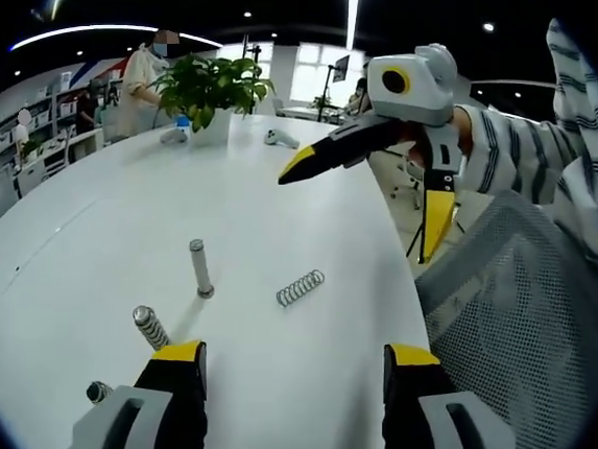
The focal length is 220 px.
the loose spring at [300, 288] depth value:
212 millimetres
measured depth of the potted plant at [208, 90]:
520 millimetres
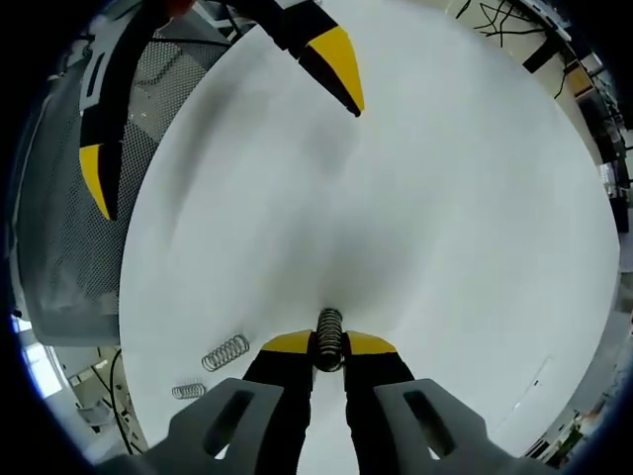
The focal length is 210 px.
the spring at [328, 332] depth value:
111 millimetres
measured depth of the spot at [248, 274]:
144 millimetres
